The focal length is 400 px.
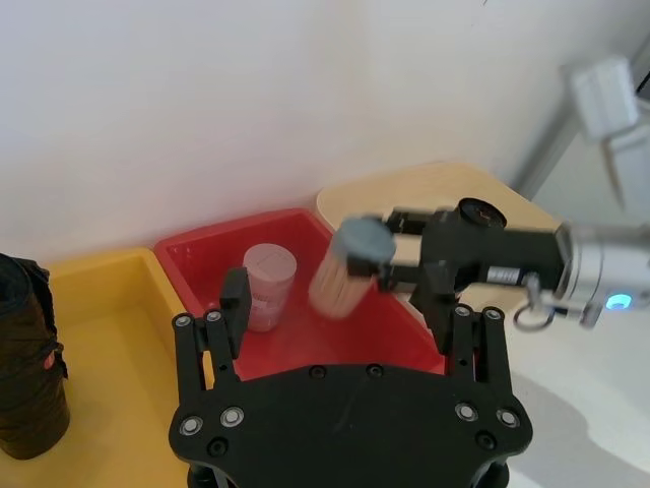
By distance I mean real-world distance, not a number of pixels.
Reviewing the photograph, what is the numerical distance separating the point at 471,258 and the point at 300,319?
233 millimetres

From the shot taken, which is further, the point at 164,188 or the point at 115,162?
the point at 164,188

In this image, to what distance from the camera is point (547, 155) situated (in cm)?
105.7

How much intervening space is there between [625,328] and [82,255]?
0.76m

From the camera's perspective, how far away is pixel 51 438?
28.3cm

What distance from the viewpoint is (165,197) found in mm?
358

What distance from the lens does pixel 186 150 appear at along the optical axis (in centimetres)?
34.5

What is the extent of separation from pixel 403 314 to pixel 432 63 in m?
0.32

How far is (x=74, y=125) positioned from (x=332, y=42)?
0.24 m

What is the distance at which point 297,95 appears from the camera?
1.285ft

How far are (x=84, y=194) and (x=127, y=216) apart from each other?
42 millimetres

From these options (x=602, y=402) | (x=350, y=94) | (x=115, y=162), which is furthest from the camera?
(x=602, y=402)

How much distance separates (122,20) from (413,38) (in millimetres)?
316

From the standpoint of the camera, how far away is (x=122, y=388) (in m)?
0.33

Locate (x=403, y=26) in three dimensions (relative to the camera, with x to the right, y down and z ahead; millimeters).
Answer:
(86, -236, 429)

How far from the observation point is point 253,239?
1.475 feet

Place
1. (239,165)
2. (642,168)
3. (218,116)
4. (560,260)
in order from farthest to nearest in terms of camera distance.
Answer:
(239,165), (218,116), (560,260), (642,168)

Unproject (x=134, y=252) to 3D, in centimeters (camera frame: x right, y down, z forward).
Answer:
(-17.3, 0.7, 36.4)

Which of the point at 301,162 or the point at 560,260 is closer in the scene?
the point at 560,260

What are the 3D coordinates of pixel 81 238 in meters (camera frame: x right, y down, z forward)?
(-0.200, -0.006, 0.328)

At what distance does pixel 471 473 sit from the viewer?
0.09 m

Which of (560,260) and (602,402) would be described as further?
(602,402)

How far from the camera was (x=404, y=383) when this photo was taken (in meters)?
0.11
